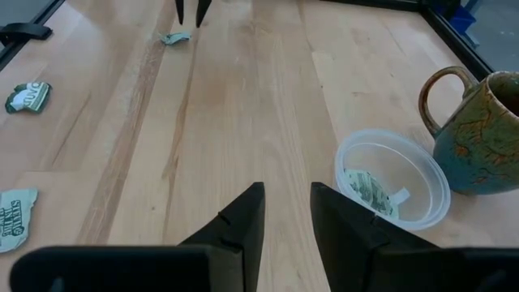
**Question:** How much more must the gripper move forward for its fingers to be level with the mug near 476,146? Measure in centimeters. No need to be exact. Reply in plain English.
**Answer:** The forward offset of the mug near 476,146 from the gripper's fingertips along the approach axis is 13 cm.

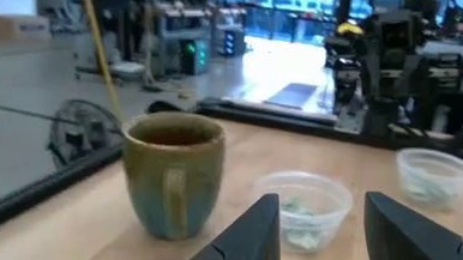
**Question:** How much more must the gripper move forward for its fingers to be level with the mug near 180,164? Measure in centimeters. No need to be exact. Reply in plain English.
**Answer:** The forward offset of the mug near 180,164 from the gripper's fingertips along the approach axis is 22 cm.

